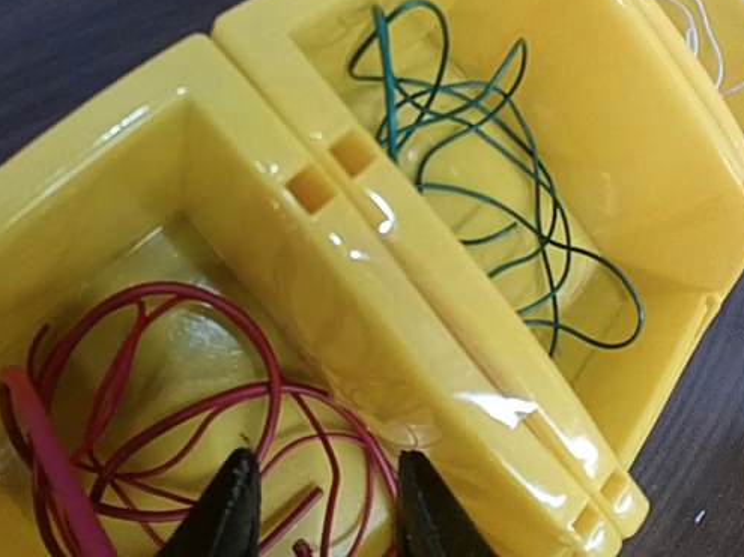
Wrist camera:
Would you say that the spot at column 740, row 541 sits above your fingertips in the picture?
No.
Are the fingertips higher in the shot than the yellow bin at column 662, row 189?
No.
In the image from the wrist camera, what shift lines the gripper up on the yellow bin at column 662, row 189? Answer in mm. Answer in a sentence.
Move 118 millimetres right and 32 millimetres up to align with the yellow bin at column 662, row 189.
